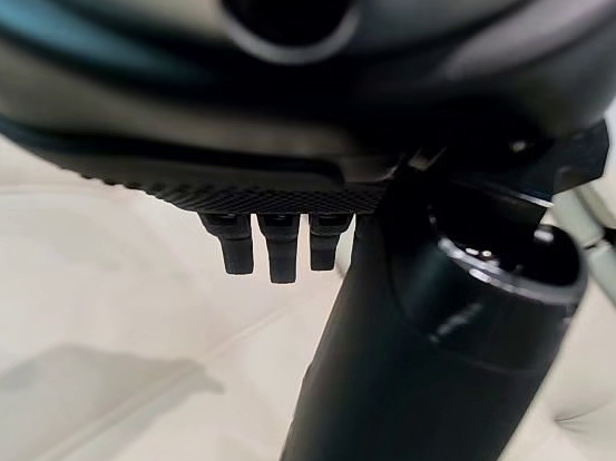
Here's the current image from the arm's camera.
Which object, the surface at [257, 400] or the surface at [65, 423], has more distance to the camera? The surface at [257, 400].
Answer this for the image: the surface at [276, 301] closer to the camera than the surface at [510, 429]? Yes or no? No.
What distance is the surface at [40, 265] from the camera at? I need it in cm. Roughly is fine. 24 cm.
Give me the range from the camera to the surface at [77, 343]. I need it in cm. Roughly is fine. 23 cm.
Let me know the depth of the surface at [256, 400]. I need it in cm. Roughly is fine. 29 cm.
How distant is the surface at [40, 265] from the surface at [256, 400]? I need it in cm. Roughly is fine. 19 cm.
